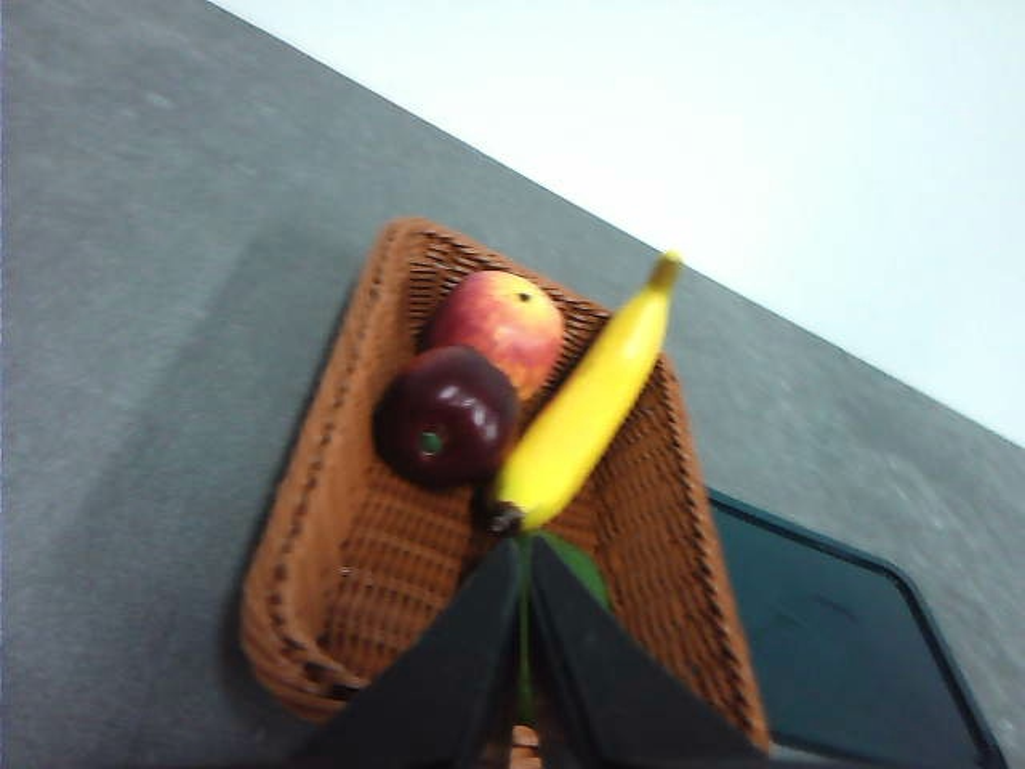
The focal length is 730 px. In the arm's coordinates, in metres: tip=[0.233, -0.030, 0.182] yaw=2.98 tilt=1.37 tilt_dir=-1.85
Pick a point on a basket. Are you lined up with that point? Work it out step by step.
Basket: at (313, 529)
Where the gripper would land, going straight down: below the picture
Error right in the picture ≈ -0.024 m
Error up in the picture ≈ 0.086 m
Picture right, in the arm's axes = (cos(yaw), sin(yaw)) = (cos(2.98), sin(2.98)) = (-0.987, 0.161)
Picture up, in the arm's axes = (-sin(yaw), cos(yaw)) = (-0.161, -0.987)
Move = error right * picture right + error up * picture up = -0.024 * (-0.987, 0.161) + 0.086 * (-0.161, -0.987) = (0.010, -0.089) m
Goal = tip + move = (0.233, -0.030) + (0.010, -0.089) = (0.243, -0.119) m
Length of the move = sqrt(0.010^2 + (-0.089)^2) = 0.090 m
Lined up (within 0.02 m)? 0.090 >= 0.02, so no
